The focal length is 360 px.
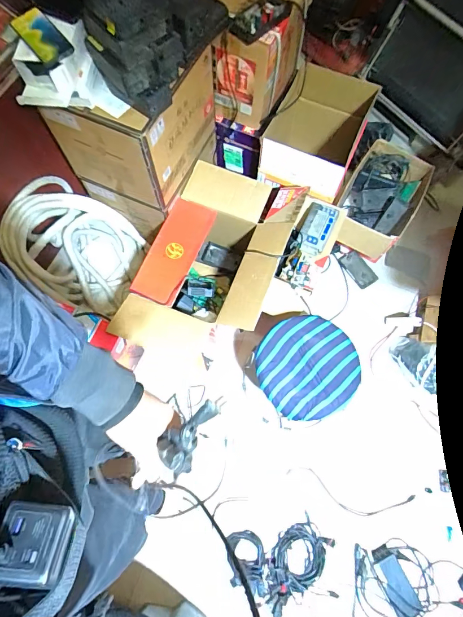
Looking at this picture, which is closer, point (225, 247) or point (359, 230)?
point (359, 230)

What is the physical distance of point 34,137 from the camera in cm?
110.4

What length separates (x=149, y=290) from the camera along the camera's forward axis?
3.691ft

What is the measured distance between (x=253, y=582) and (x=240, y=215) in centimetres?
112.4

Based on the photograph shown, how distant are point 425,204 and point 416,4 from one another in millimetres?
677

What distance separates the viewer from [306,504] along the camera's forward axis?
1147mm

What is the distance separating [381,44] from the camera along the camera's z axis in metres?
1.343

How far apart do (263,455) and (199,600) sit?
447mm

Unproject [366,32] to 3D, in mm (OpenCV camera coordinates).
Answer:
(515, -1052, 1388)

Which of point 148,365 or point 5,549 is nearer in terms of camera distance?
point 5,549

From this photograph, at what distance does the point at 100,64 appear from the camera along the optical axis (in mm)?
859

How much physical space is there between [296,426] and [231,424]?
0.220 m

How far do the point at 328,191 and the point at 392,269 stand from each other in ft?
1.387

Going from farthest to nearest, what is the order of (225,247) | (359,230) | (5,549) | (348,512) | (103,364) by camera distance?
(225,247) > (359,230) > (348,512) > (103,364) > (5,549)

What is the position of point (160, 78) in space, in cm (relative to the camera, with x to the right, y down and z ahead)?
(-17.0, -55.2, 87.5)

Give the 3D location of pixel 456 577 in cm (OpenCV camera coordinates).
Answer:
(66.2, 79.2, 107.4)

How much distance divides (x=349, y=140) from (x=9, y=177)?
3.903 ft

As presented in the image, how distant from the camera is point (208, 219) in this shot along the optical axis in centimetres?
119.3

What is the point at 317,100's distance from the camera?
130.0 centimetres

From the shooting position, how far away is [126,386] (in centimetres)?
39.8

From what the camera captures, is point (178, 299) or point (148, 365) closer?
point (148, 365)

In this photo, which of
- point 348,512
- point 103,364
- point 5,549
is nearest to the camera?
point 5,549

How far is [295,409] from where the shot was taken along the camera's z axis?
3.171 feet
